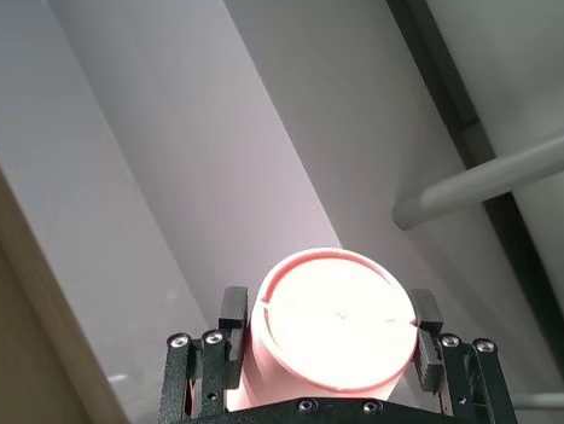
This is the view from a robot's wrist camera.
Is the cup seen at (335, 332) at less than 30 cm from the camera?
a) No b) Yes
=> b) Yes
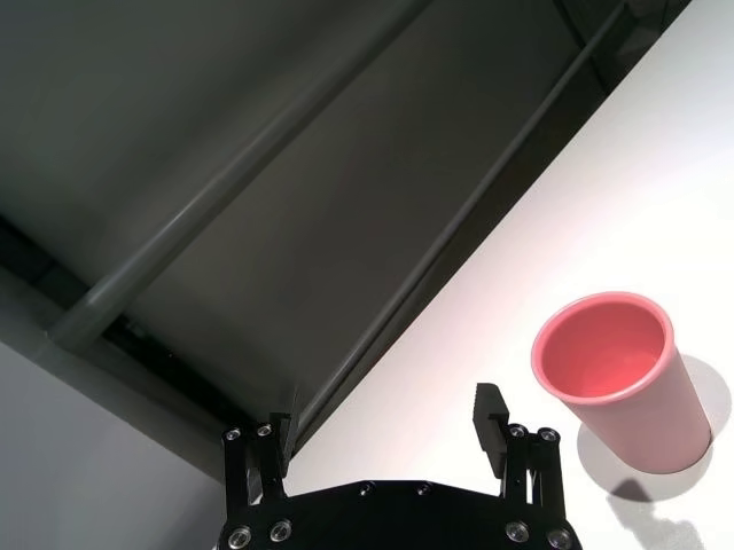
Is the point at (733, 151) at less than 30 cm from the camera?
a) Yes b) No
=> b) No
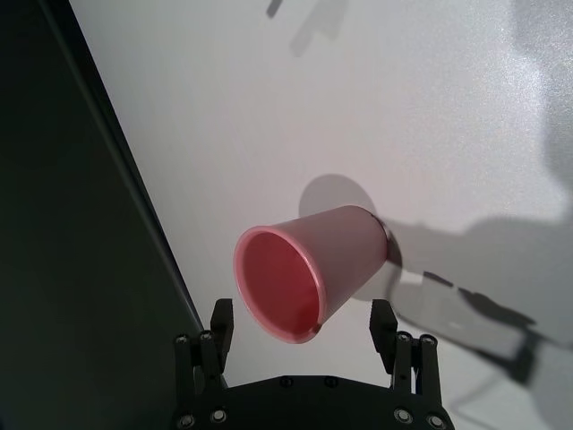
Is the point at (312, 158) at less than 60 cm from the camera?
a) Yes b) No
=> a) Yes
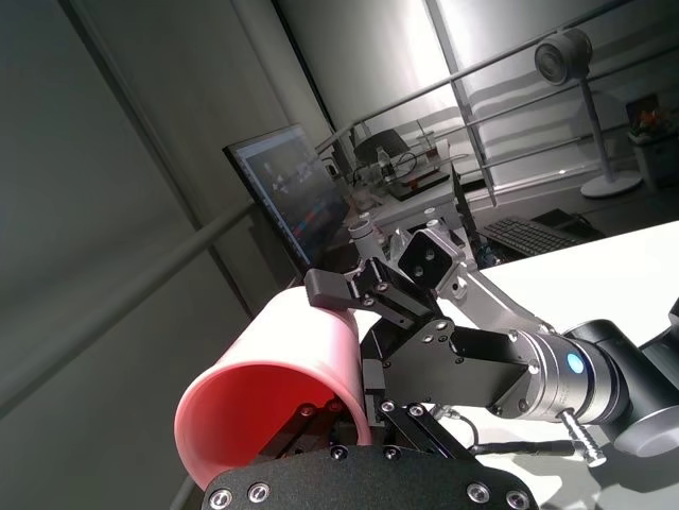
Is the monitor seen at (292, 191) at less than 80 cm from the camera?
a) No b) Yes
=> a) No
